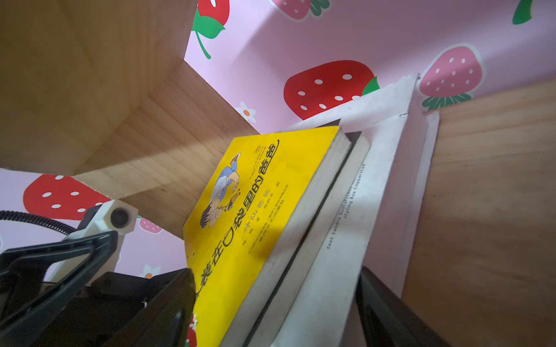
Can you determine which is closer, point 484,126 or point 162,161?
point 484,126

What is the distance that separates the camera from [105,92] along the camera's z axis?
16.3cm

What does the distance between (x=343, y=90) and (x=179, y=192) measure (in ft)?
1.021

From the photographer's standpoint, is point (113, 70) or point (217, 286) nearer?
point (217, 286)

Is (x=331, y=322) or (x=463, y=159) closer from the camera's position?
(x=331, y=322)

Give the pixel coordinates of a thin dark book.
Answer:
[352, 138]

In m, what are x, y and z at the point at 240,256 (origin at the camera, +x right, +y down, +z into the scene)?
(-0.023, 0.054, 0.129)

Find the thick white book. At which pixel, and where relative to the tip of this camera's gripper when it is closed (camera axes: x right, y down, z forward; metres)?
(376, 180), offset (0.057, -0.045, 0.015)

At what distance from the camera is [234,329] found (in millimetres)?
101

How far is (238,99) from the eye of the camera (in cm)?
48.5

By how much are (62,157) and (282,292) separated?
218 mm

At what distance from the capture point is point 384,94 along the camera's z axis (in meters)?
0.143

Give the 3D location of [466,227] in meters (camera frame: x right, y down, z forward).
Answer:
(0.106, 0.030, 0.108)

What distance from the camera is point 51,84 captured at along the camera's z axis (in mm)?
111

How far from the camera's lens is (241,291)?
4.32 inches

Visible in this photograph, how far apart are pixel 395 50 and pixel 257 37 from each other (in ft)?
0.722

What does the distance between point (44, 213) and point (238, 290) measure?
65.1 cm

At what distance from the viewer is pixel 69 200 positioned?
502 millimetres

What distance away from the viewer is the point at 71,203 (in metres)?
0.503

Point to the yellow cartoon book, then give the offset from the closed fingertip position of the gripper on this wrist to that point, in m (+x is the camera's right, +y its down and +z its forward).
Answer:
[255, 210], offset (-0.013, -0.022, 0.051)
